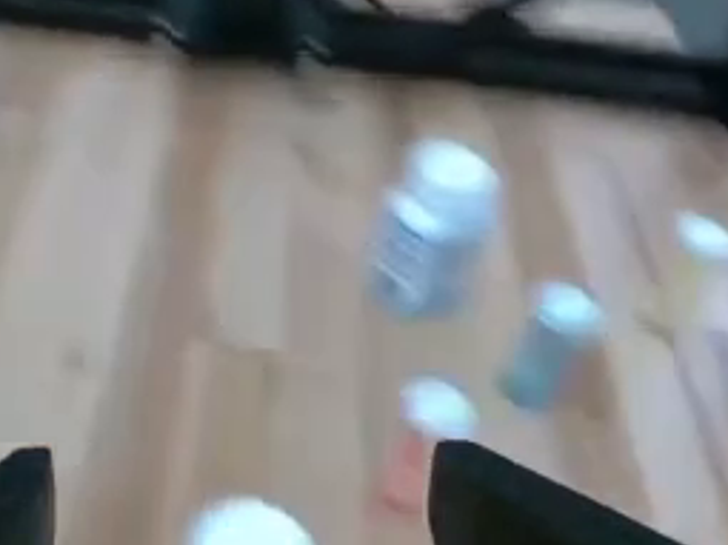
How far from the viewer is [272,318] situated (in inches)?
19.59

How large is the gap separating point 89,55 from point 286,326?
296mm

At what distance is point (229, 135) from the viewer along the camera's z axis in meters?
0.619

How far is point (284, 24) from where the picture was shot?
68.6cm

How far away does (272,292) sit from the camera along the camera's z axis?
513 millimetres

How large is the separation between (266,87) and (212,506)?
1.194 ft

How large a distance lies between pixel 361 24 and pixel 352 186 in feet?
0.591

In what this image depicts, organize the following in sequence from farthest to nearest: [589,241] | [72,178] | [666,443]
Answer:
[589,241], [72,178], [666,443]

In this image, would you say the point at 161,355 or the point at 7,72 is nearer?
the point at 161,355

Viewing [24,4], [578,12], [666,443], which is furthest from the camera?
[578,12]

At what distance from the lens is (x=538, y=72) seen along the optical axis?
28.86 inches

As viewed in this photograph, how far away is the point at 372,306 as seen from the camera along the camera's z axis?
1.711 ft

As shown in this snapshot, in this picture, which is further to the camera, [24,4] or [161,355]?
[24,4]

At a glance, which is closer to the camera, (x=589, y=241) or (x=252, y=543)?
(x=252, y=543)

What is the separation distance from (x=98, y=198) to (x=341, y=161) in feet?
0.542

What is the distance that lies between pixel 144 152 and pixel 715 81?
17.43 inches

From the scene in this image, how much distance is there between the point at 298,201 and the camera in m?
0.580

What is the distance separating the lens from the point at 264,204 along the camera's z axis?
22.45 inches

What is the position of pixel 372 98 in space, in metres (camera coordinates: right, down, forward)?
(0.002, -0.124, 0.689)

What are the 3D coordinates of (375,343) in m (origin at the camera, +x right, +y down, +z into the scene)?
(0.004, 0.038, 0.500)

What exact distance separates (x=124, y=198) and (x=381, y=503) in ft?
0.806

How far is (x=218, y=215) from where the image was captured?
1.816ft

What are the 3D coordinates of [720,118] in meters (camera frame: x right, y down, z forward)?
(0.256, -0.113, 0.766)
